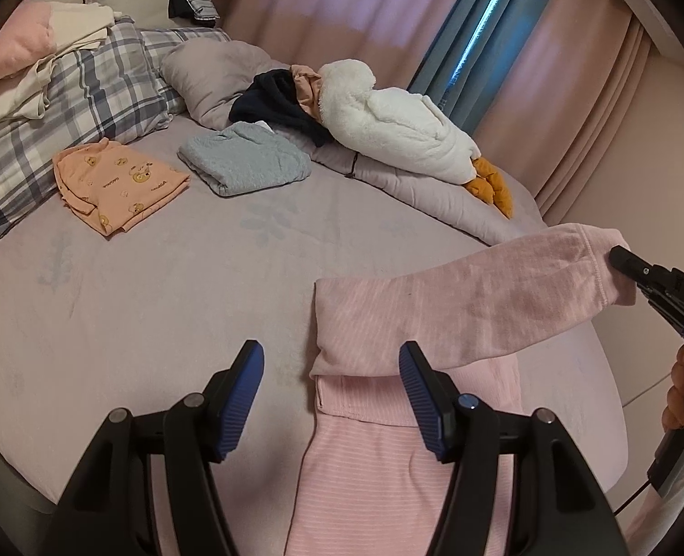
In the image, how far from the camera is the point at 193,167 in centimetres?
44.3

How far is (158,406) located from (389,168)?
2.198ft

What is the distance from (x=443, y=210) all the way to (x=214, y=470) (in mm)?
713

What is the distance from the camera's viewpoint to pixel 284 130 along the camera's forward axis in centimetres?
59.4

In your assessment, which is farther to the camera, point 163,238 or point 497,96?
point 497,96

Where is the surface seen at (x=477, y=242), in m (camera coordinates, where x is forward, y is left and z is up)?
(0.714, -0.382, 0.100)

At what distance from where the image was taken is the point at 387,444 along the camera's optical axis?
25.6cm

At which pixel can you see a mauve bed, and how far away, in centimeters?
(153, 297), 26.7 centimeters

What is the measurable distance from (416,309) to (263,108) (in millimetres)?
580

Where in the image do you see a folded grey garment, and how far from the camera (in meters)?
(246, 163), 0.471 meters

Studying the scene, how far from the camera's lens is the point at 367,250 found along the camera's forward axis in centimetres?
48.1

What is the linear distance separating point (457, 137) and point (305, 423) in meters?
0.769

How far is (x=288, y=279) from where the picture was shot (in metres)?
0.368

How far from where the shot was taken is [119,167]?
33.2cm

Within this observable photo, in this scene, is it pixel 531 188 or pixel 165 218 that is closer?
pixel 165 218

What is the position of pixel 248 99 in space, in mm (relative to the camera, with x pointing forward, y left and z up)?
(553, 228, 437)

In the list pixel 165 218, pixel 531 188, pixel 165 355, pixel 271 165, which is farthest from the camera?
pixel 531 188

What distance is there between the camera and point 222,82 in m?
0.556

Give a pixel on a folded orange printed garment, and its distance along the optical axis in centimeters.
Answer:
[119, 188], 30.9 centimeters

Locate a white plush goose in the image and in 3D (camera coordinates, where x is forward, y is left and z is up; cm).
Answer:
(393, 125), at (54.9, -11.7, 34.1)

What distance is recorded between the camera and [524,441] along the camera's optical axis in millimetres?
60
